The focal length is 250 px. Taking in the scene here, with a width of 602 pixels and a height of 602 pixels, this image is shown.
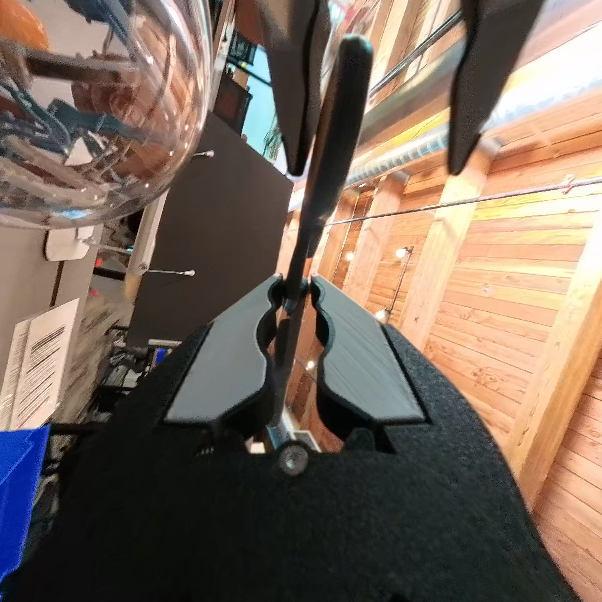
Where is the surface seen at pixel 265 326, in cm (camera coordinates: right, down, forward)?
(-1.4, 1.0, 9.8)

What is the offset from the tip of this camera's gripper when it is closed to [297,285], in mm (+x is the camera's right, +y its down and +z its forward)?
(-2, 7, -34)

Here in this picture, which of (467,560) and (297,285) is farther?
(297,285)

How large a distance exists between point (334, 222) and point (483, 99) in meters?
4.73

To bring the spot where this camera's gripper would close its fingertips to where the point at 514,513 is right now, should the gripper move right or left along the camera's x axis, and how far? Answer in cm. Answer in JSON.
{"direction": "right", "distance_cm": 4.1}

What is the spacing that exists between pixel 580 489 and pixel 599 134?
8.492 ft

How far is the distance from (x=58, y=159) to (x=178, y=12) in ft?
0.32

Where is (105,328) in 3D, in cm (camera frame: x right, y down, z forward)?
(-279.3, 38.7, 360.3)

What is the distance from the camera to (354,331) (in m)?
0.09

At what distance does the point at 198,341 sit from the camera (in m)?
0.09

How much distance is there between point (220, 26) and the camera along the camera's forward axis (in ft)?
4.73

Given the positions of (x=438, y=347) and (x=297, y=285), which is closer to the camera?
(x=297, y=285)

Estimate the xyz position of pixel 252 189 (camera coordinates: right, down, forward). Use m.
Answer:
(-0.110, -0.253, 0.574)

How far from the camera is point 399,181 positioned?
3741mm

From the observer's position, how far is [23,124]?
10.6 cm

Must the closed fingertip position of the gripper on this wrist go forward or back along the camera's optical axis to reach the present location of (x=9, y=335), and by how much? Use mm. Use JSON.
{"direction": "forward", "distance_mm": 219}

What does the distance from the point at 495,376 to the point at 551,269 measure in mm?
978

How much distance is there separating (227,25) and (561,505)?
12.551 feet

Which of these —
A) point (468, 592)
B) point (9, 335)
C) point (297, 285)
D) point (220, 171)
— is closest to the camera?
point (468, 592)

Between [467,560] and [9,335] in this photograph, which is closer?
[467,560]

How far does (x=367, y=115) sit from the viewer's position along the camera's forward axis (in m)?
3.49

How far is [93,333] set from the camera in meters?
3.21

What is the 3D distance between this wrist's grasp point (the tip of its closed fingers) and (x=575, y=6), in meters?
2.97

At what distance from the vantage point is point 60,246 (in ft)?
1.43

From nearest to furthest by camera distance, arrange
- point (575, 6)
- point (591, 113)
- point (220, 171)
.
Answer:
point (220, 171) → point (575, 6) → point (591, 113)

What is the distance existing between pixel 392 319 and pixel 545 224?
177.1 cm

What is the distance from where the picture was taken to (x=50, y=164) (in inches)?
4.81
